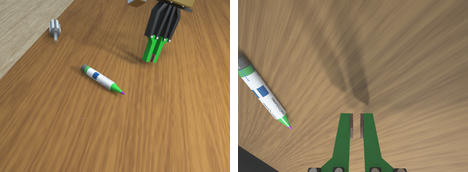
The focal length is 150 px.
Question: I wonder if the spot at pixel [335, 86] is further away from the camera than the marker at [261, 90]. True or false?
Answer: False

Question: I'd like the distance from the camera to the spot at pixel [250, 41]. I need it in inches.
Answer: 5.6

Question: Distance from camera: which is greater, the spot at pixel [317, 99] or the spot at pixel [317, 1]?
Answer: spot at pixel [317, 99]

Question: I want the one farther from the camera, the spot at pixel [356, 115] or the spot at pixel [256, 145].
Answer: spot at pixel [256, 145]

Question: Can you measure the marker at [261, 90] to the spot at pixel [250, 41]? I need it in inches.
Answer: 2.2

